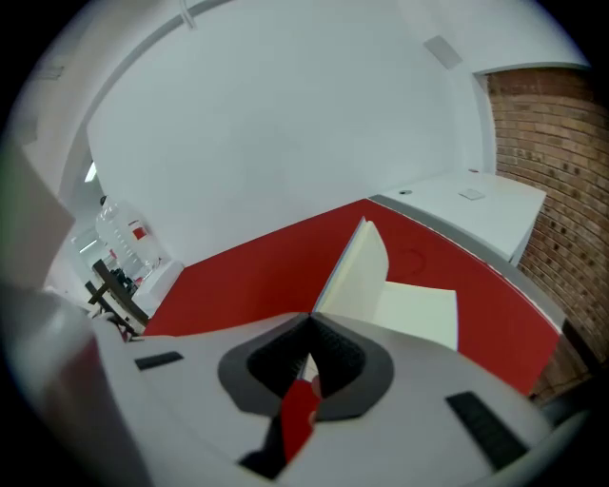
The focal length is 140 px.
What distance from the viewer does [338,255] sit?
0.399 metres

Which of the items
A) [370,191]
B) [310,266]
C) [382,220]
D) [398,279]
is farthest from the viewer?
[370,191]

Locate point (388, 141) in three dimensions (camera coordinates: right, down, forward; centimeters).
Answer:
(39.7, -49.2, 56.3)

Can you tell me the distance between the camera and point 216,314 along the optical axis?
0.347m

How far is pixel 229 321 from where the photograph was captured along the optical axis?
31.4cm

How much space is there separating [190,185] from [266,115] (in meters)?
0.479

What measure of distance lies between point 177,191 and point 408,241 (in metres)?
0.986

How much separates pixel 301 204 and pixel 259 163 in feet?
0.879

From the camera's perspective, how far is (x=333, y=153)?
0.578 meters

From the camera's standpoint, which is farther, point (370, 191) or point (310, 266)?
point (370, 191)

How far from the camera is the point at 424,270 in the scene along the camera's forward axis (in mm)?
253

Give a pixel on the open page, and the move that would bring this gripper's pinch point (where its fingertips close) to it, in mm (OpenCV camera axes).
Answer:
(419, 313), offset (193, 67, 83)

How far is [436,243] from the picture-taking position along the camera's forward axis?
0.963ft

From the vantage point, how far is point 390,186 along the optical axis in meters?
0.670

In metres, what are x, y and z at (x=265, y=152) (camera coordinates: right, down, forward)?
(-0.182, -0.383, 0.547)

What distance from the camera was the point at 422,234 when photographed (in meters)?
0.342

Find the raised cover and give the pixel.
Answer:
[358, 277]

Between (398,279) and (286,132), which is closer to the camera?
(398,279)

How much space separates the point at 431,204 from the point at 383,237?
0.289 m
